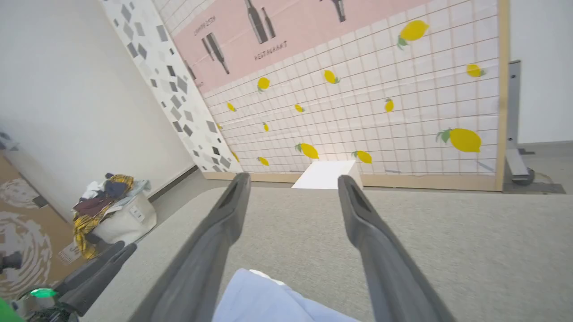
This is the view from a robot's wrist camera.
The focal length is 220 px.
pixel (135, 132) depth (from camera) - 177.1 cm.
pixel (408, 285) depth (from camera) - 6.0 cm.
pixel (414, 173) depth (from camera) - 84.2 cm.
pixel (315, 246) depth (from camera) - 32.3 cm.
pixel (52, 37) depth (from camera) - 138.7 cm.
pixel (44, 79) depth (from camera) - 136.7 cm.
